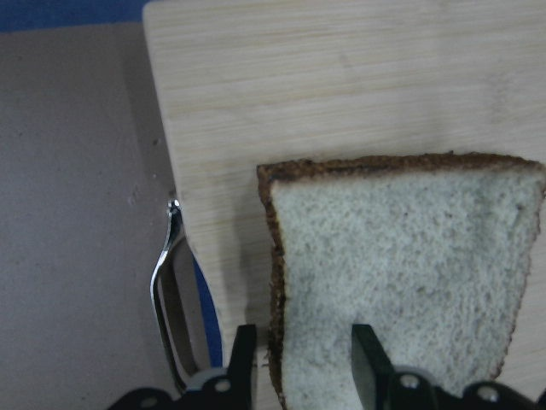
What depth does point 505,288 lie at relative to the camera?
15.9cm

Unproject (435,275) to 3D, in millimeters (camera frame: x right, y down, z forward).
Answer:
(61, 27, 151)

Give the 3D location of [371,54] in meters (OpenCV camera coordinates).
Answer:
(0.033, -0.051, 0.135)

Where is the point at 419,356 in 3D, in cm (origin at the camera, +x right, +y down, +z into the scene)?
(5.8, 6.1, 16.0)

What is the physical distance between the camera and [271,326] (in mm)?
154

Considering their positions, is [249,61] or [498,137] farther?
[498,137]

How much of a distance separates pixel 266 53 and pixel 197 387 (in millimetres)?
104

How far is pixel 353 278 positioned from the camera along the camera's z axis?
5.69 inches

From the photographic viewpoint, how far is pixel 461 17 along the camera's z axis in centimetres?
13.7

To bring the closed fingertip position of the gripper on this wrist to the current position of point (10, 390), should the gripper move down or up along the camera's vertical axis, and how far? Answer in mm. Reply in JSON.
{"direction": "down", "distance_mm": 19}

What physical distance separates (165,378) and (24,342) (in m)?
0.058

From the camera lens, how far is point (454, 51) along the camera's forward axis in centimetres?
14.0

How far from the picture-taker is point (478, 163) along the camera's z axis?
0.142 m

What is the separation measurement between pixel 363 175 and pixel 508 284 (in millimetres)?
81

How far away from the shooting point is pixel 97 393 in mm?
170

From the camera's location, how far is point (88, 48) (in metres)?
0.130

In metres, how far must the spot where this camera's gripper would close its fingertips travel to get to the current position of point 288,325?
0.022

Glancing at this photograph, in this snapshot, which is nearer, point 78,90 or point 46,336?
point 78,90

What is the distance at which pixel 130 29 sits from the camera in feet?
0.428

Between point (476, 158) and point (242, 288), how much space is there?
10.0 cm

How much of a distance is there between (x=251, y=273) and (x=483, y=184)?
9.1 centimetres

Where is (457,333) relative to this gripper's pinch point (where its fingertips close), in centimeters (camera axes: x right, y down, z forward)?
(6.2, -0.6, 0.1)

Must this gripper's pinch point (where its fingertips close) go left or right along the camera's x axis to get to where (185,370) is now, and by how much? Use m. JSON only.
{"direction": "left", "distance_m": 0.051}
